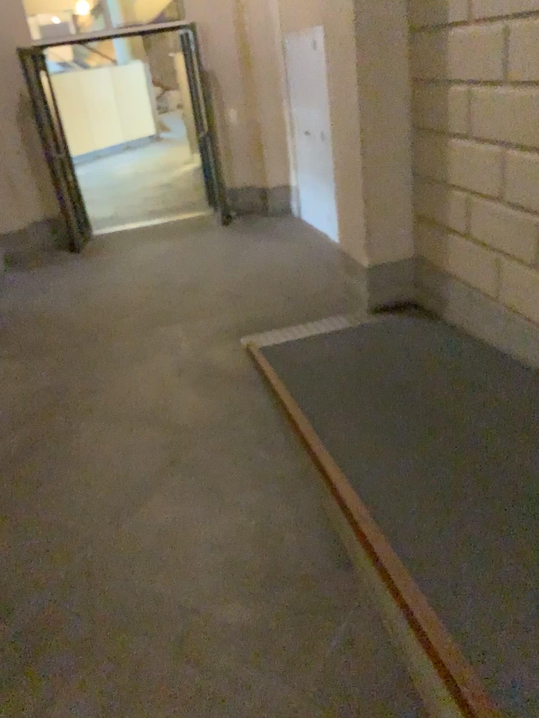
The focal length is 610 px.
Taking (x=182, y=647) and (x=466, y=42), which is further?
(x=466, y=42)

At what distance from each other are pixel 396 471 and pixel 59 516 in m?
1.52

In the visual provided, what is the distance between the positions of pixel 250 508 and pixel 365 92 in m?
2.63

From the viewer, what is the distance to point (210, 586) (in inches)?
89.3

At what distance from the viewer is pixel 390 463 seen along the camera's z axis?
97.8 inches

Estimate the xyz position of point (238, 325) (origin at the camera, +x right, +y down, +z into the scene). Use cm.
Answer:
(-22, -19, 445)

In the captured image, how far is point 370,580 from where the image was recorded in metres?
2.11

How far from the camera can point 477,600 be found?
5.73 feet

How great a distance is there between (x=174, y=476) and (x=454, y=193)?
2233 millimetres

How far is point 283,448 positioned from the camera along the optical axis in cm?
299

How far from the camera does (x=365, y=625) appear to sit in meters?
2.03

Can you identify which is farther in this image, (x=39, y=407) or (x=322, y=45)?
(x=322, y=45)

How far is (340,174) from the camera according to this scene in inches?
161

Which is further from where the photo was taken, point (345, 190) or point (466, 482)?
point (345, 190)

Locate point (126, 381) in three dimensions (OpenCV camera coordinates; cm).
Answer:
(-91, 19, 388)

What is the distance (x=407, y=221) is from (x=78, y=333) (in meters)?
2.60

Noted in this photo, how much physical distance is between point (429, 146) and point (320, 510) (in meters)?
2.34

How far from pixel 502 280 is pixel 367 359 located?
2.80ft

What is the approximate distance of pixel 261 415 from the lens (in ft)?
10.8

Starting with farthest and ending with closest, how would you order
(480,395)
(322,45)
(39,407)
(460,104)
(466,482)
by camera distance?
1. (322,45)
2. (39,407)
3. (460,104)
4. (480,395)
5. (466,482)

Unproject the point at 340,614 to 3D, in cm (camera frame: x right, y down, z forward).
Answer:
(24, 90, 208)

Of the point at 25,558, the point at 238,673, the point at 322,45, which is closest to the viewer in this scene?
the point at 238,673

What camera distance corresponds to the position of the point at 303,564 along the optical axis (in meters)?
2.30
